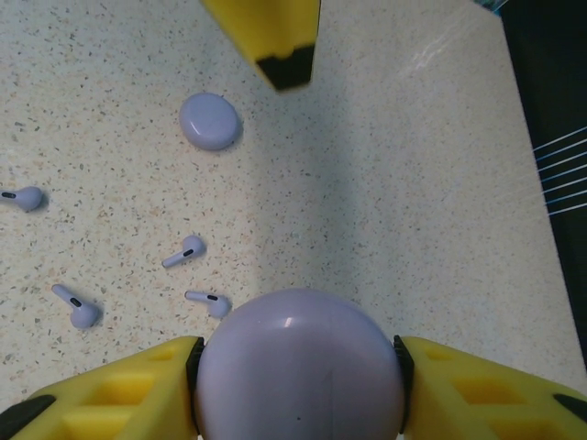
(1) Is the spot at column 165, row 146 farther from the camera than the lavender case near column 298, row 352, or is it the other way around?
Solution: The spot at column 165, row 146 lies farther out.
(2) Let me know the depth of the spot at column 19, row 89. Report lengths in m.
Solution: Depth: 0.252 meters.
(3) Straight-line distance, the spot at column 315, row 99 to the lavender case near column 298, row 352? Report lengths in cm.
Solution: I get 34.3 centimeters.
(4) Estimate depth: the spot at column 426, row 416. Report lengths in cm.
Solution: 6.8 centimeters from the camera.
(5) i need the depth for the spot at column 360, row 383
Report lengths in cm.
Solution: Roughly 7.5 centimeters from the viewpoint.
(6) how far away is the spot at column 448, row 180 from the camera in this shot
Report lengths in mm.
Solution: That's 442 millimeters.
